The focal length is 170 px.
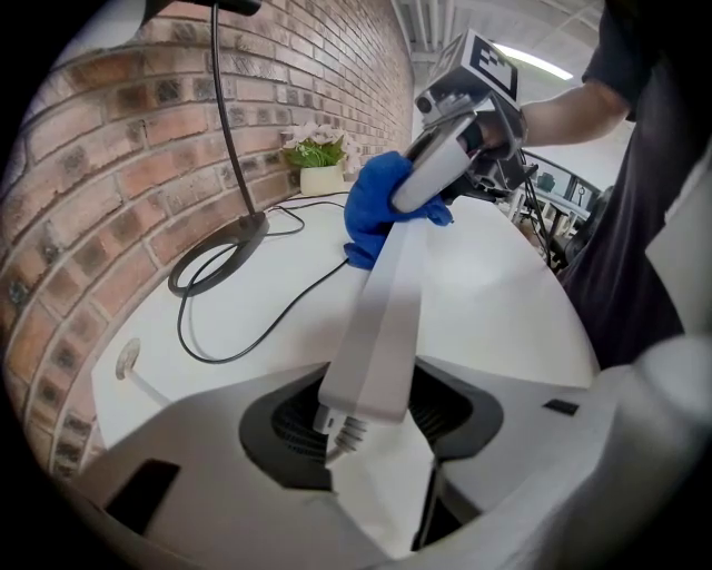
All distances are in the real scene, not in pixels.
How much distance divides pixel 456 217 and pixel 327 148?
359mm

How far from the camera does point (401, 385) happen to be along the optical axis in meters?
0.07

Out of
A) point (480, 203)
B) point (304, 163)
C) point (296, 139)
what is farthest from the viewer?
point (480, 203)

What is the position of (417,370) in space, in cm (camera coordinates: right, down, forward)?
(2.8, 5.3, 8.8)

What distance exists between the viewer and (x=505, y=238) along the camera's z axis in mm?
259

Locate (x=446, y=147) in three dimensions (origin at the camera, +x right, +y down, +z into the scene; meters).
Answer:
(0.058, -0.100, 0.102)

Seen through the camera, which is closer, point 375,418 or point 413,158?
point 375,418

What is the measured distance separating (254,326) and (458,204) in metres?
0.49

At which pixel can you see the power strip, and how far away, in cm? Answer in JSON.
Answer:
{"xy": [383, 300], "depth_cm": 10.5}

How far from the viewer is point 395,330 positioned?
9.5 centimetres

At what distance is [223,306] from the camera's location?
14.4 centimetres

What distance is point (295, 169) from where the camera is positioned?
42.0 centimetres

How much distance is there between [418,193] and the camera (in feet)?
0.41

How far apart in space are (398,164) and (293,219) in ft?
0.84

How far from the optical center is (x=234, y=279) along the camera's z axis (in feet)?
0.57

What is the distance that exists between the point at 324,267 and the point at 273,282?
6.1cm

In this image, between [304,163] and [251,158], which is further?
[304,163]

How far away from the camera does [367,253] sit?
0.18 meters
